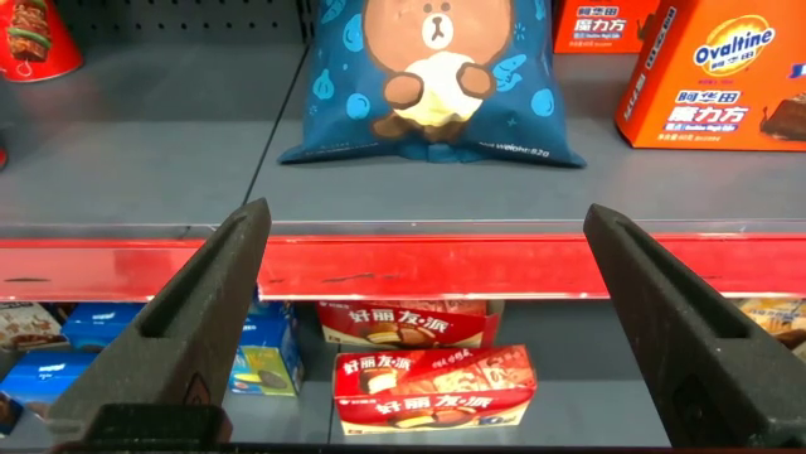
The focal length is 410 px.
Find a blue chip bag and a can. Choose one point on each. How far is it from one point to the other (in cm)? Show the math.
Blue chip bag: at (435, 90), depth: about 23.6 cm
Can: at (40, 56), depth: about 37.9 cm
Difference in the image plane: about 36.4 cm
Depth difference = 37.9 - 23.6 = 14.3 cm
Distance = sqrt(difference in the image plane^2 + depth difference^2) = sqrt(36.4^2 + 14.3^2) = 39.1 cm
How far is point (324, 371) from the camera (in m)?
0.598
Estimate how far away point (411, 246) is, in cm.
24.3
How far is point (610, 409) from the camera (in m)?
0.569
